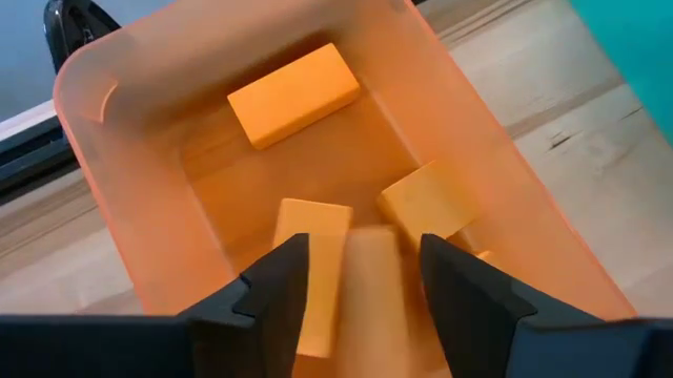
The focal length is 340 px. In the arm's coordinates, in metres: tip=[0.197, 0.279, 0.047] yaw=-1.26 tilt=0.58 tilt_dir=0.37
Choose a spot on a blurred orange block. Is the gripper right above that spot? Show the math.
Blurred orange block: pixel (370, 305)
Where the gripper would land: (367, 255)
Gap right in the image ≈ 0.001 m
Gap up in the image ≈ -0.018 m
Image right, in the arm's axes = (cos(yaw), sin(yaw)) = (cos(-1.26), sin(-1.26)) = (0.306, -0.952)
Image up, in the arm's axes = (-sin(yaw), cos(yaw)) = (0.952, 0.306)
Move = gap right × image right + gap up × image up = 0.001 × (0.306, -0.952) + (-0.018) × (0.952, 0.306) = (-0.017, -0.006) m
Target = tip + move = (0.197, 0.279) + (-0.017, -0.006) = (0.180, 0.273) m
Distance to move = √((-0.017)² + (-0.006)²) = 0.018 m
Lined up (within 0.02 m)? 0.018 < 0.02, so yes
